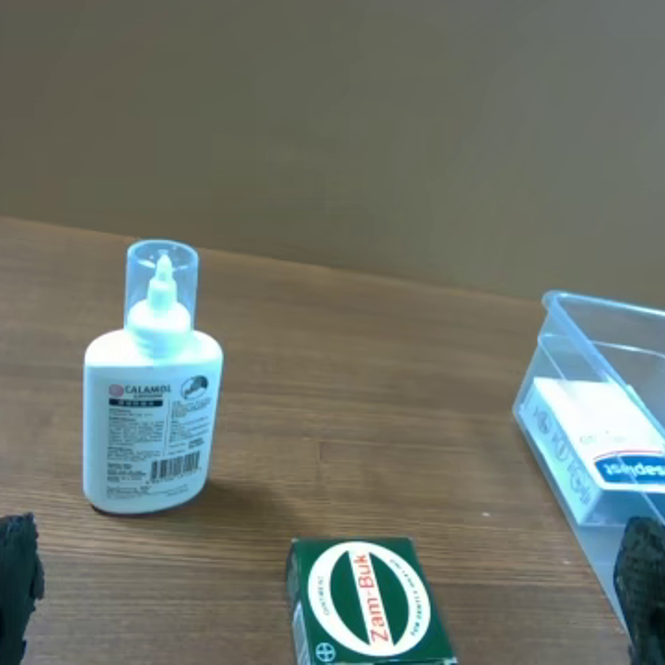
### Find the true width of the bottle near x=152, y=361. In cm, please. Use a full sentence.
The width of the bottle near x=152, y=361 is 6.0 cm.

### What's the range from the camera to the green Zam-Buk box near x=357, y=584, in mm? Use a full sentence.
The estimated depth of the green Zam-Buk box near x=357, y=584 from the camera is 269 mm.

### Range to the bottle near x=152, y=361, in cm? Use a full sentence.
The bottle near x=152, y=361 has a depth from the camera of 26.2 cm.

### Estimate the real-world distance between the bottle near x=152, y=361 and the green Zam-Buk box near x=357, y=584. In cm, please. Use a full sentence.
The straight-line distance between the bottle near x=152, y=361 and the green Zam-Buk box near x=357, y=584 is 13.5 cm.

